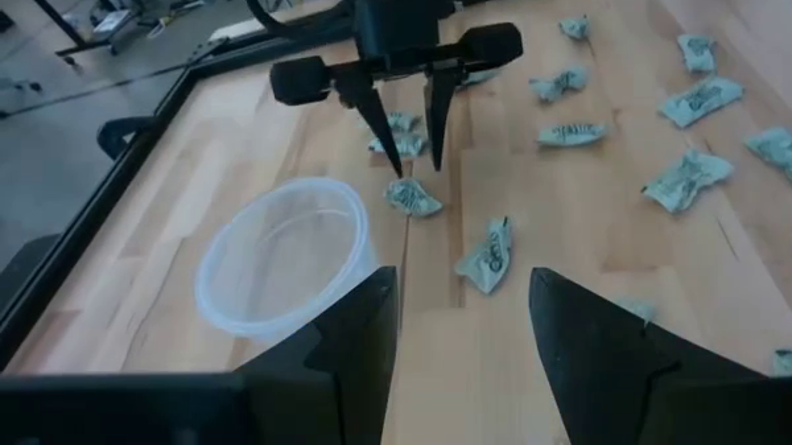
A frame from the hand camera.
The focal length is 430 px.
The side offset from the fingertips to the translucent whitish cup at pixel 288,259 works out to 105 mm left.
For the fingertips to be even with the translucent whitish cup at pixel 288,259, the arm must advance 167 mm.
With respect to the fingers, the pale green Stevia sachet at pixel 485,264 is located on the right.
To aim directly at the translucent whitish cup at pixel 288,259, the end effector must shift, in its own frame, down.
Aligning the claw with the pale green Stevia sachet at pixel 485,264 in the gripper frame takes 29 mm right and 77 mm down.
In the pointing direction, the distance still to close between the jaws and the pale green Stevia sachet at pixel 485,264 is 163 mm.
